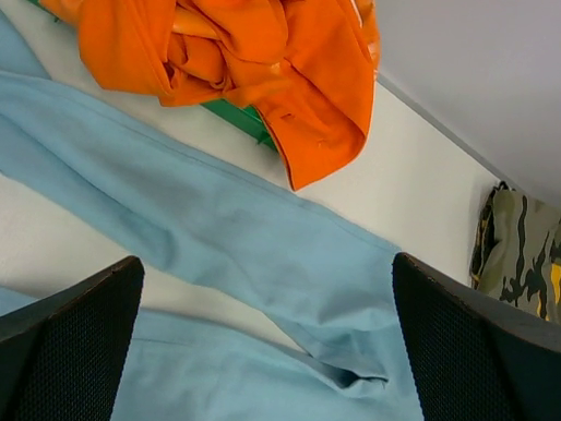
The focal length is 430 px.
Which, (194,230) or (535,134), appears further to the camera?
(535,134)

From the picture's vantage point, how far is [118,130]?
43.6 cm

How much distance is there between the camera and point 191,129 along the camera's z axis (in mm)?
485

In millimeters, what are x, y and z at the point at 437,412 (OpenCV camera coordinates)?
(40, 52, 110)

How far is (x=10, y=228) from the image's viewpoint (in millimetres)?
373

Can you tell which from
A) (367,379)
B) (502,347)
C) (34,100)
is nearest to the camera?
(502,347)

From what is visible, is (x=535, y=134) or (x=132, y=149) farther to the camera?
(x=535, y=134)

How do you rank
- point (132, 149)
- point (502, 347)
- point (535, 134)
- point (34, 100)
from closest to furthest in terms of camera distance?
point (502, 347) → point (34, 100) → point (132, 149) → point (535, 134)

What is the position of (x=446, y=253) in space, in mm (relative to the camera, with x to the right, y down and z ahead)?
(264, 69, 686)

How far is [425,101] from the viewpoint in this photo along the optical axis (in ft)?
2.330

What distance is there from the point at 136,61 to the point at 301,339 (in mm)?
347

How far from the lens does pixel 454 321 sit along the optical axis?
0.099 m

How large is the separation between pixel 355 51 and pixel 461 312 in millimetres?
446

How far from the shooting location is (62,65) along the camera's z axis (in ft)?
1.380

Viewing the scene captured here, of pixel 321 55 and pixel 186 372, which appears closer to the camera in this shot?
pixel 186 372

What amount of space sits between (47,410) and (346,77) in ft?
1.539

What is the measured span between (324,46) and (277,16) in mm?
89

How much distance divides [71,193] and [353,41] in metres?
0.345

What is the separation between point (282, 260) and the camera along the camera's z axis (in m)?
0.511

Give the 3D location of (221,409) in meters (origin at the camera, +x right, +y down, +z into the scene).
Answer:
(-0.062, 0.207, 0.442)

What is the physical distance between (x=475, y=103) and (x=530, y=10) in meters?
0.176

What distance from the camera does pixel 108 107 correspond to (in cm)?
43.0

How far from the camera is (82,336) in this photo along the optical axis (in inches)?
3.93
